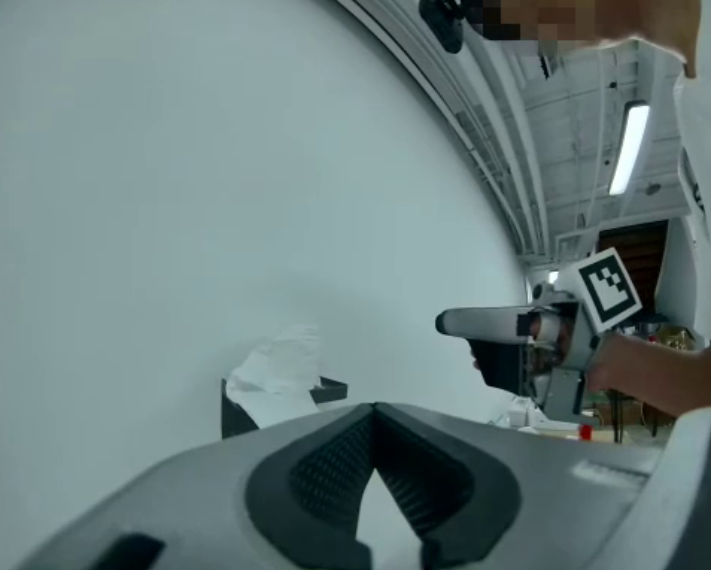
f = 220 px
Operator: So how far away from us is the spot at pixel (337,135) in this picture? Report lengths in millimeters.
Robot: Estimated at 545 millimeters.
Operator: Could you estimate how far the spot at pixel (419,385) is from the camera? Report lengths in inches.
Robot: 25.1 inches or so.
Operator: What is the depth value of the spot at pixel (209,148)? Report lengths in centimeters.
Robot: Approximately 31.8 centimeters.
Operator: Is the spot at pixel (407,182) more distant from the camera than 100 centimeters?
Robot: no
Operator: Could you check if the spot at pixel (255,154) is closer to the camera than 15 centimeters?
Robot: no
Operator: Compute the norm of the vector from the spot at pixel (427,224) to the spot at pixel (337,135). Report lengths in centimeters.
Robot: Somewhere around 45.4 centimeters.
